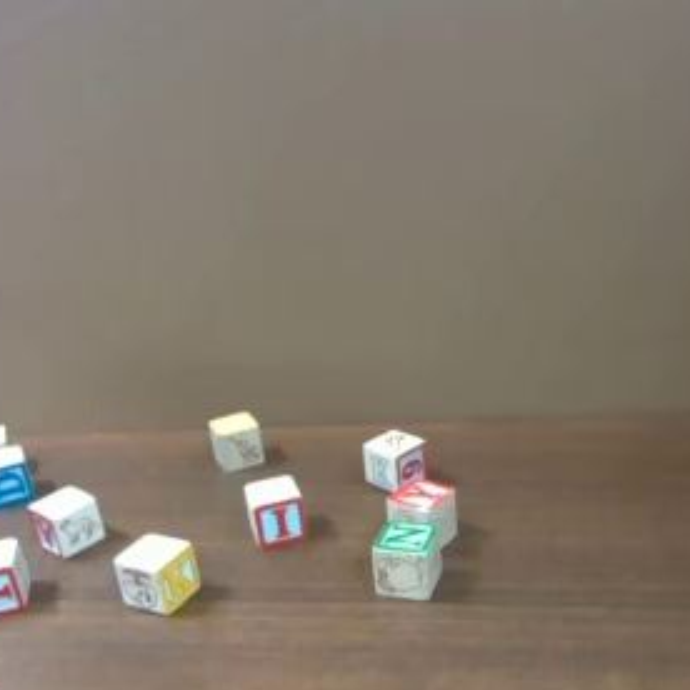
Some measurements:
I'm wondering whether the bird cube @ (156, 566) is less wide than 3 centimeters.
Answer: nope
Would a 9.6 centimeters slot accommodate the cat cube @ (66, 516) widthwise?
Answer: yep
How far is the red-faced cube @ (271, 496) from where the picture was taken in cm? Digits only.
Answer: 47.8
